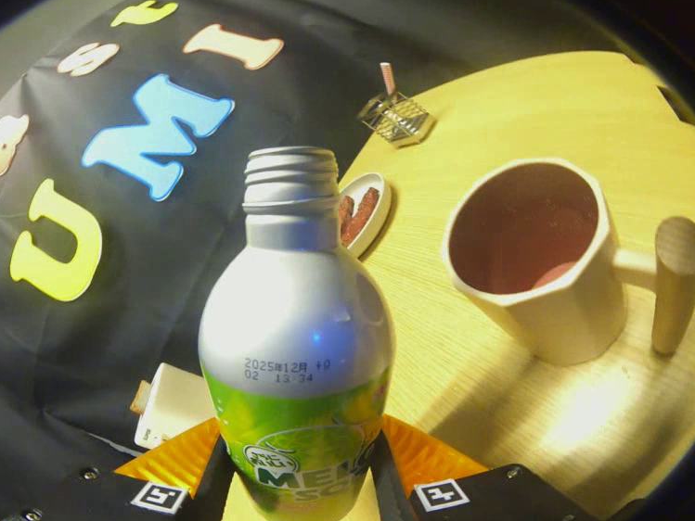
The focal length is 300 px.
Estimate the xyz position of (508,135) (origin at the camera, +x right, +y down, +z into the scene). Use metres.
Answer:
(0.224, -0.200, 0.341)

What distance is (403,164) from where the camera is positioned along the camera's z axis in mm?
551

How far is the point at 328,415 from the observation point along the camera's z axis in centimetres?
7.6

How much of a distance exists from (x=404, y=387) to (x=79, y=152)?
3.036ft

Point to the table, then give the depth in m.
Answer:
(534, 413), 0.154 m

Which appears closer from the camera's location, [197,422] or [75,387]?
[197,422]

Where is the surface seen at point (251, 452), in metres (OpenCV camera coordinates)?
(-0.031, 0.075, 0.080)

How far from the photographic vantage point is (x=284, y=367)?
0.235 feet

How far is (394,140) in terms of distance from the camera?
0.590m

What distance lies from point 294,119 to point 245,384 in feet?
2.652

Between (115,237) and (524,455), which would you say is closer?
(524,455)

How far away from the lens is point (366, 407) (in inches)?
3.33

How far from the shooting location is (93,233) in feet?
1.839

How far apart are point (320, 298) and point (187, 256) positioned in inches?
27.35

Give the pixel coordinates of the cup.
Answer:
(534, 257)

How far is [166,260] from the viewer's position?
64.4 centimetres

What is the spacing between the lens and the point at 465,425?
0.188 meters

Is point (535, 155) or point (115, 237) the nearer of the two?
point (535, 155)

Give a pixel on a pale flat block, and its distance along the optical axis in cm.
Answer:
(173, 405), 37.9 cm

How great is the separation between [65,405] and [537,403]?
114.0 centimetres

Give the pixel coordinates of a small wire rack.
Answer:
[394, 117]

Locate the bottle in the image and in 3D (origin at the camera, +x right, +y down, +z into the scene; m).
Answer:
(296,340), at (-0.013, 0.023, 0.073)

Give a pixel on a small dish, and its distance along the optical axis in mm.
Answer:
[376,218], 449 mm
